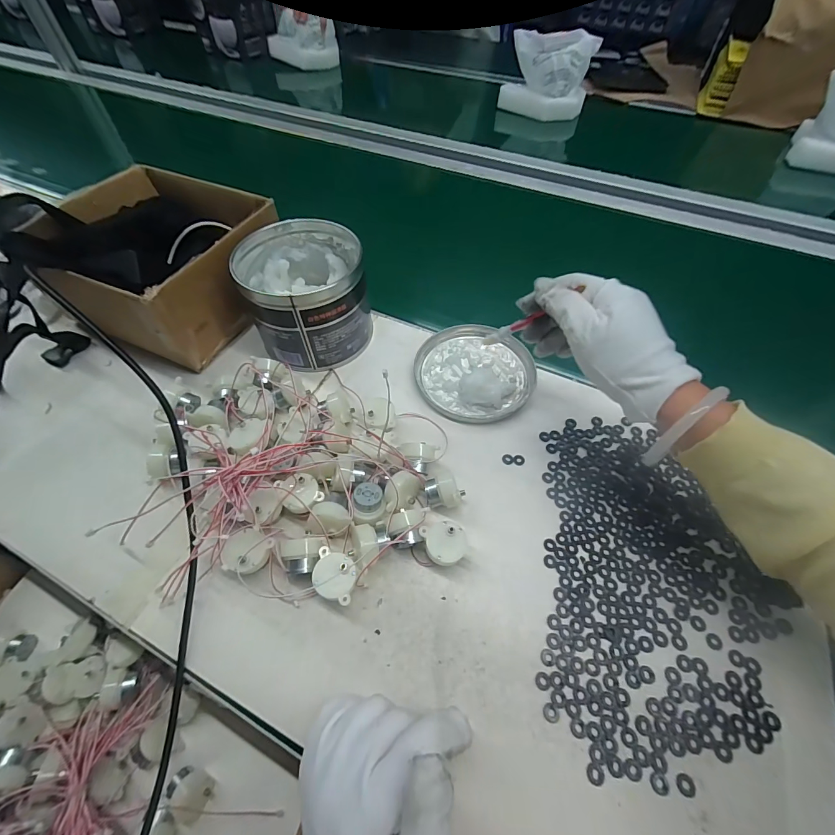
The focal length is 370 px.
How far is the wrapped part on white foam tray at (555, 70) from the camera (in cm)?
81.0
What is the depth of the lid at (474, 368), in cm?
41.4
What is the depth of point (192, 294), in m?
0.388
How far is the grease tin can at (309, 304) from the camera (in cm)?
41.8
